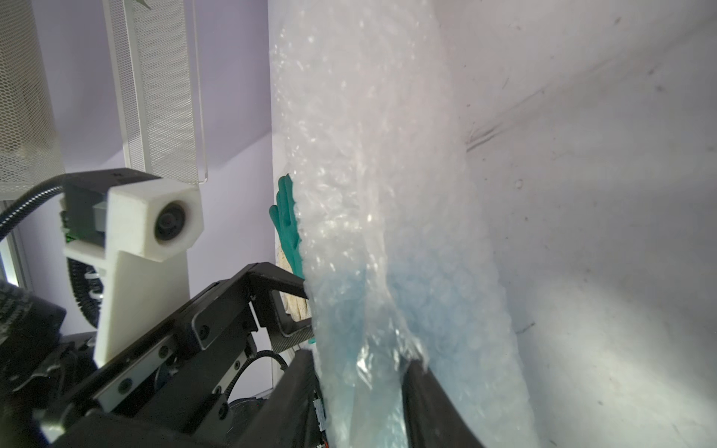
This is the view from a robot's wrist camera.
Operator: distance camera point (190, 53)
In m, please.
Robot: 0.369 m
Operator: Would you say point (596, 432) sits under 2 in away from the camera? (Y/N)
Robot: N
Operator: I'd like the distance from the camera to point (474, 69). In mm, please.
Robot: 135 mm
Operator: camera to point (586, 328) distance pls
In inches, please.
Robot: 4.2 in
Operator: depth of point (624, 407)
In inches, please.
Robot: 3.9 in
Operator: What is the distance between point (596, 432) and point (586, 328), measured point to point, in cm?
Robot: 4.1 cm
